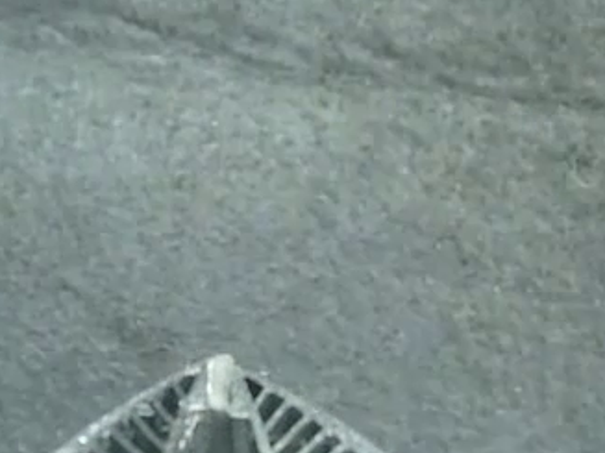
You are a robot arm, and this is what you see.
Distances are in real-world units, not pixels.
Now find how far the spot at pixel (402, 100) is from the spot at pixel (474, 15). Use a full sentence.
Measured point to point, the spot at pixel (474, 15) and the spot at pixel (402, 100) are 2.3 cm apart.
How far do you reckon the spot at pixel (267, 15) is from the spot at pixel (581, 350)? Use a full sentence.
The distance of the spot at pixel (267, 15) from the spot at pixel (581, 350) is about 8.3 cm.
8 cm: is the spot at pixel (374, 302) farther than that from the camera?
Yes
